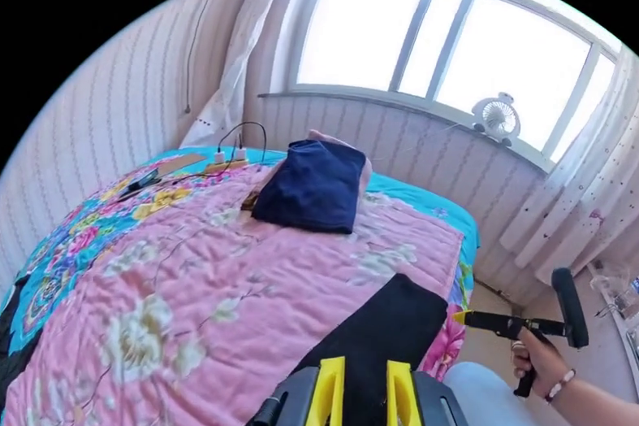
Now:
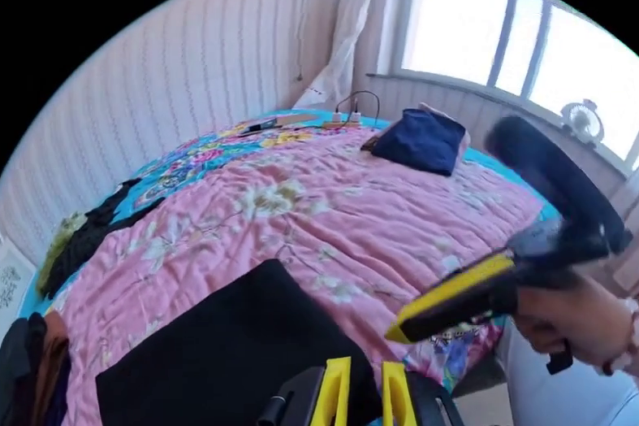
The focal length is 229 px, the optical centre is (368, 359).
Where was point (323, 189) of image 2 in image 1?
[192, 312]
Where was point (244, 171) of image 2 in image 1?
[108, 283]
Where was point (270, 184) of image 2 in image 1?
[134, 308]
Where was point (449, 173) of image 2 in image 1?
[349, 230]
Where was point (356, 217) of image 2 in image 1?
[235, 370]
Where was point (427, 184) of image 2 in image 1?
[322, 262]
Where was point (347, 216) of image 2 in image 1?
[223, 371]
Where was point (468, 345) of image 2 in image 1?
out of view
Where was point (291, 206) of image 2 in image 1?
[158, 357]
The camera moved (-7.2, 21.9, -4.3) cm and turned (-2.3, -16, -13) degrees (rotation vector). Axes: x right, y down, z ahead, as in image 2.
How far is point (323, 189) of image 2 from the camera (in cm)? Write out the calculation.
In image 1: (192, 312)
Lens distortion: too large to triangulate
Estimated depth ~ 40.4 cm
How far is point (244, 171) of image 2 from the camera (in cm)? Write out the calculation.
In image 1: (108, 283)
Lens distortion: too large to triangulate
Estimated depth ~ 43.8 cm
